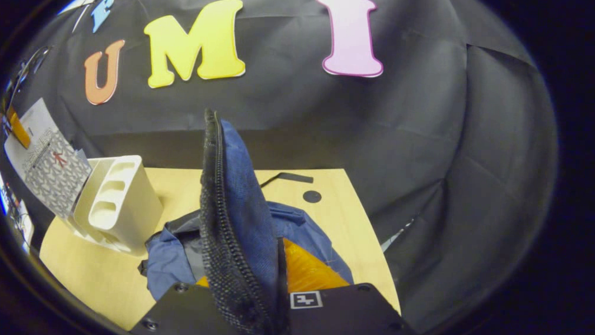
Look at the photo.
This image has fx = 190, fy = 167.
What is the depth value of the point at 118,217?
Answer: 25.6 centimetres
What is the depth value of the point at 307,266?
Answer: 10.1 centimetres
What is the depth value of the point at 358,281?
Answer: 34.4 centimetres
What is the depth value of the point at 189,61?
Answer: 45.6 centimetres
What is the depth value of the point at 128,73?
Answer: 43.0 centimetres
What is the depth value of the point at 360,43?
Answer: 42.6 centimetres
